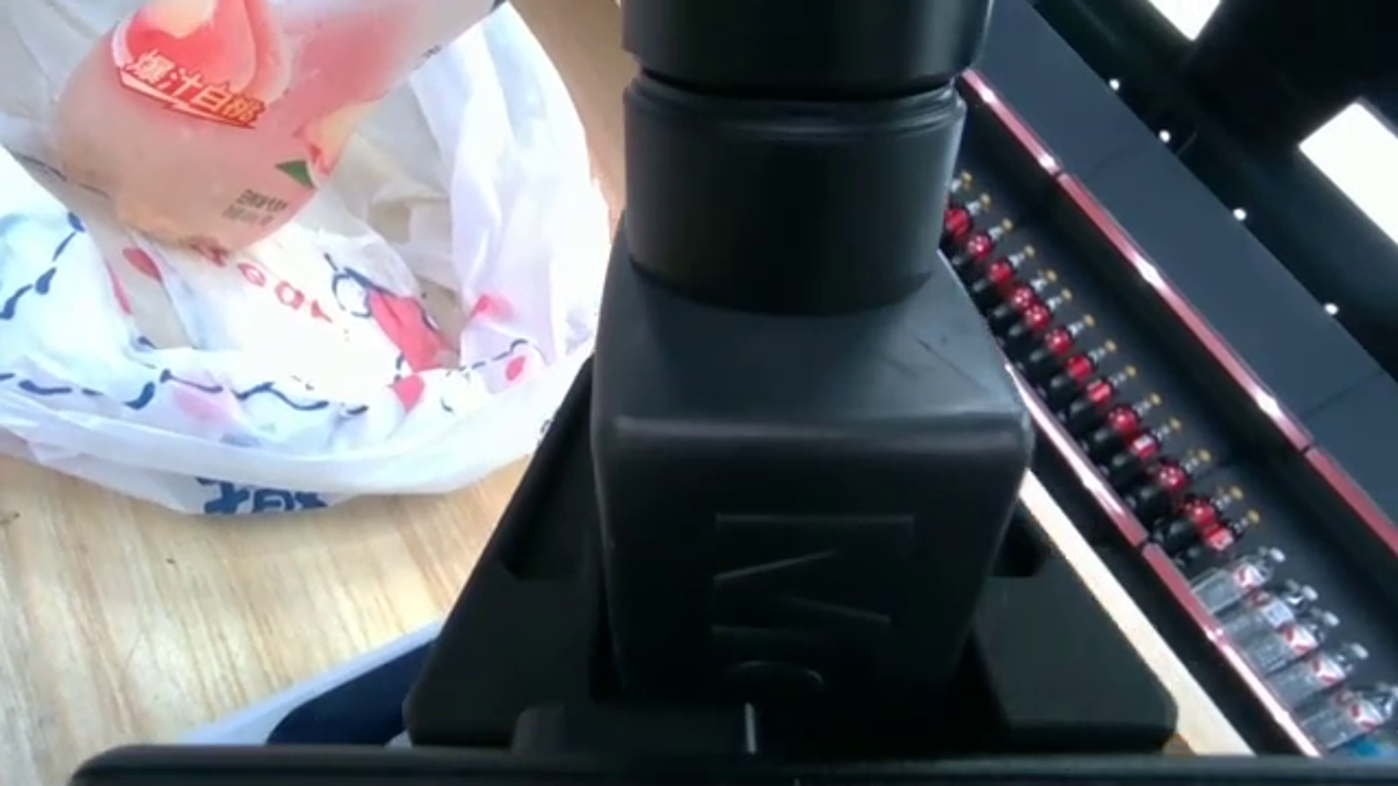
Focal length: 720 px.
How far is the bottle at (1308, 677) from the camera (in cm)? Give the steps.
True span ~ 18.9 cm
Opposite edges: (1276, 695), (1363, 649)
Span in the image = sqrt((1363 - 1276)**2 + (695 - 649)**2) = 98 px
Depth = focal length * true span / span in the image = 720 * 18.9 / 98 = 138.9 cm
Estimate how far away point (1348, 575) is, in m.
1.464
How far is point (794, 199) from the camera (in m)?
0.058
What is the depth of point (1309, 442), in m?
1.488
